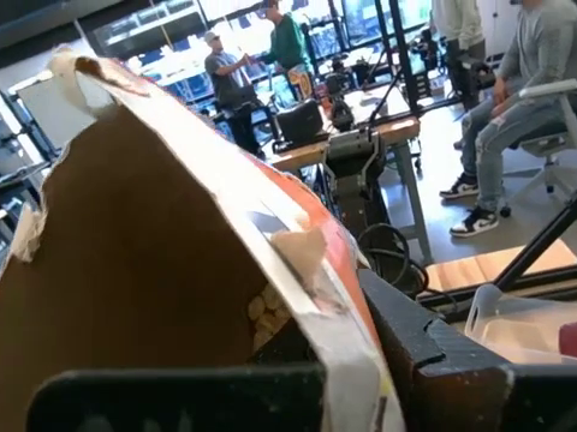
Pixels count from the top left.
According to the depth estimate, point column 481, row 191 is 2.4 m from the camera.
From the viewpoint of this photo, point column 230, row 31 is 4.2 m away.
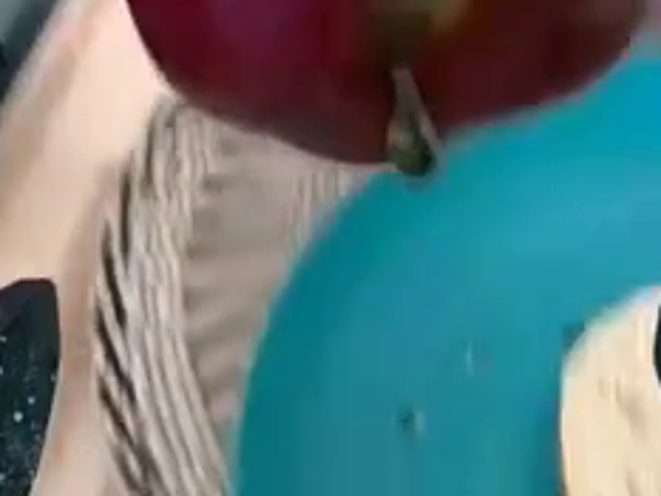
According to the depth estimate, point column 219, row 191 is 0.3 m from the camera.
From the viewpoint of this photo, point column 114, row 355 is 0.3 m away.
